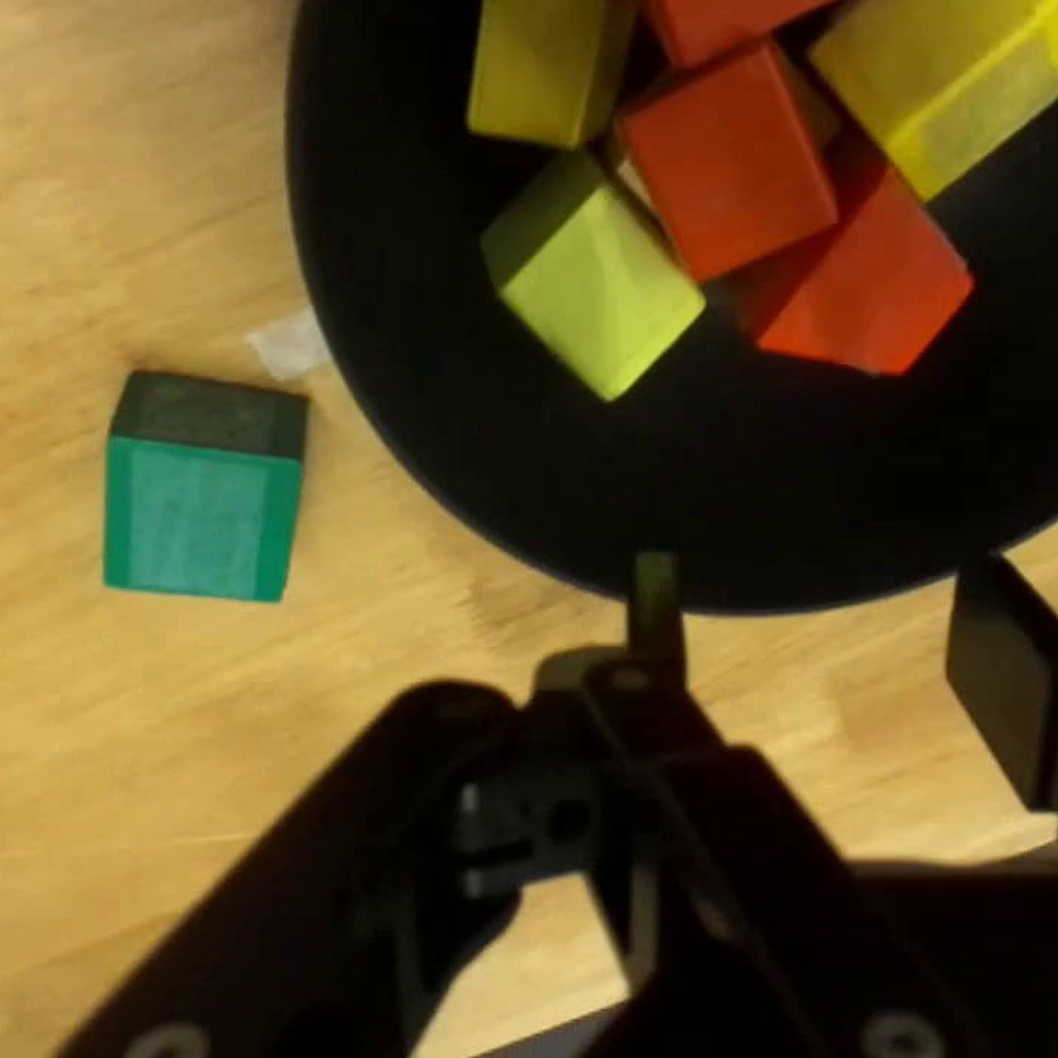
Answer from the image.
Planning a pinch grasp: is the red block at (717, 141) narrower than the 1 cm finger gap?
nope
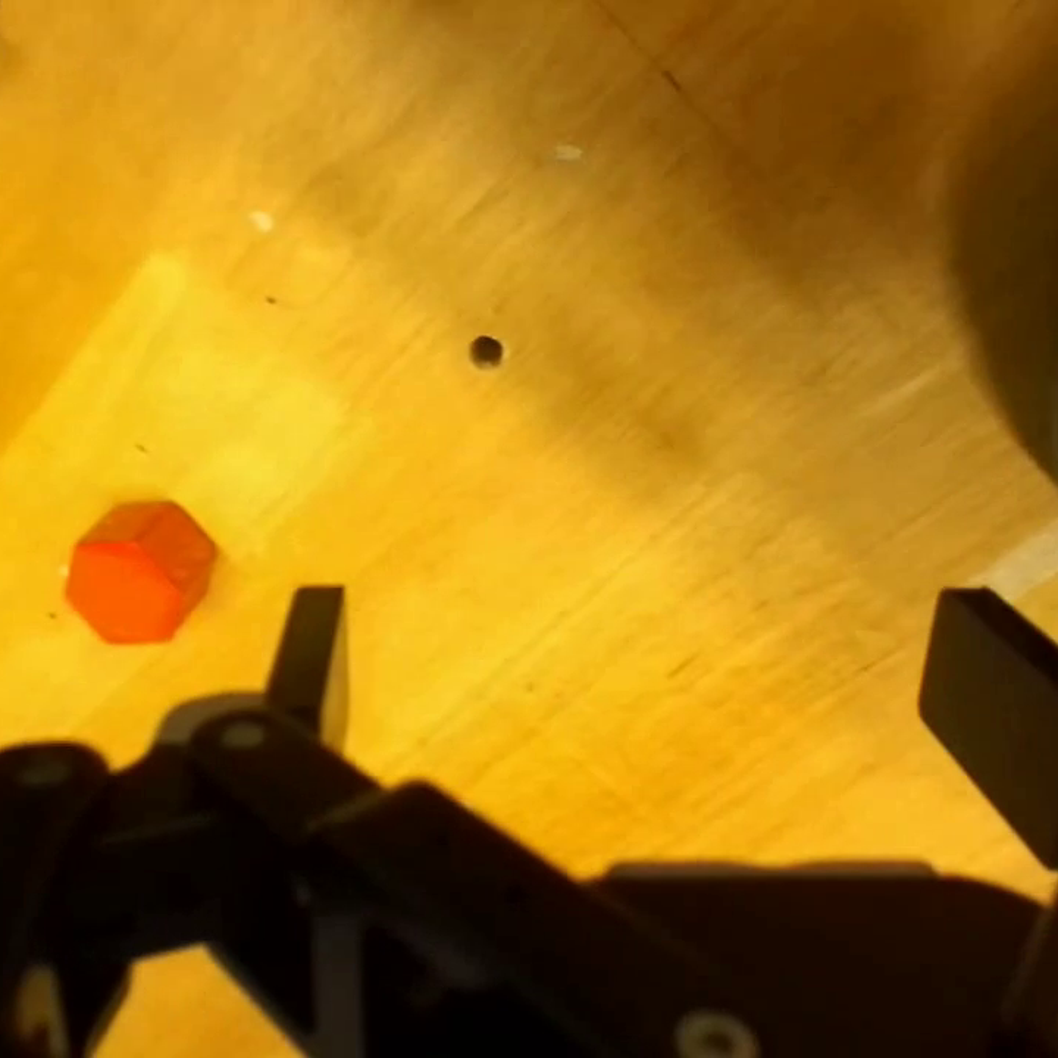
Planning a pinch grasp: is the red hexagonal block at (146, 548) narrower than the 3 cm finger gap?
nope
